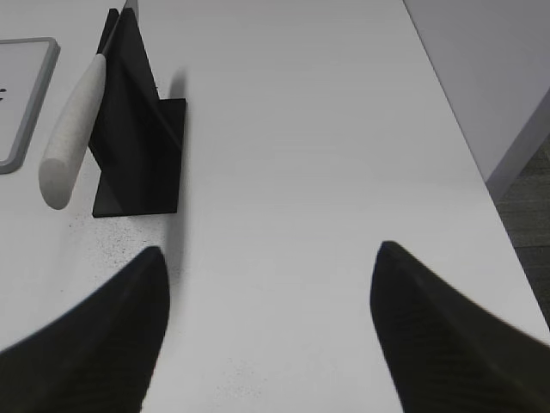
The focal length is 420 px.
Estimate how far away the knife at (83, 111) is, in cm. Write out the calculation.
True size ≈ 2.1 cm
Opposite edges: (65, 105), (96, 115)
Size in the image = √((96 − 65)² + (115 − 105)²) = 33 px
Depth = focal length × true size / size in the image = 420 × 2.1 / 33 = 26.7 cm
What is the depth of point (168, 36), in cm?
55.7
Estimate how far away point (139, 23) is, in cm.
52.8
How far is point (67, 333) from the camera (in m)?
0.077
